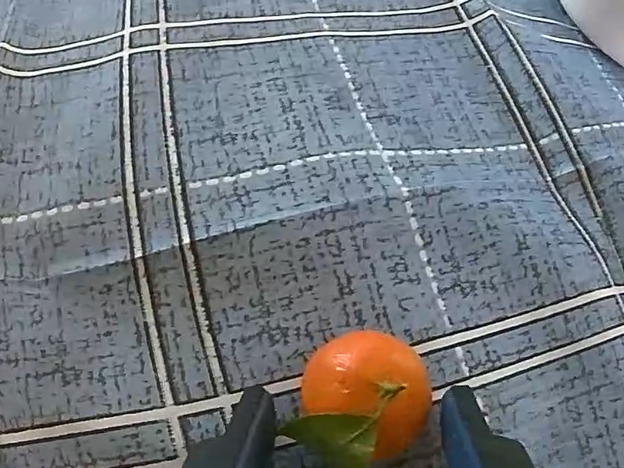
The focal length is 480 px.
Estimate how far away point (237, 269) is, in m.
0.139
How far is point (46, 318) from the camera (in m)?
0.119
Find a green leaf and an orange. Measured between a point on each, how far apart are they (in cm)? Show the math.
Green leaf: at (342, 440), depth ≈ 9.9 cm
Orange: at (355, 371), depth ≈ 11.0 cm
Difference in the image plane ≈ 1.4 cm
Depth difference = 11.0 - 9.9 = 1.1 cm
Total distance = √(difference in the image plane² + depth difference²) = √(1.4² + 1.1²) = 1.8 cm
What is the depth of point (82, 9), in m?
0.167
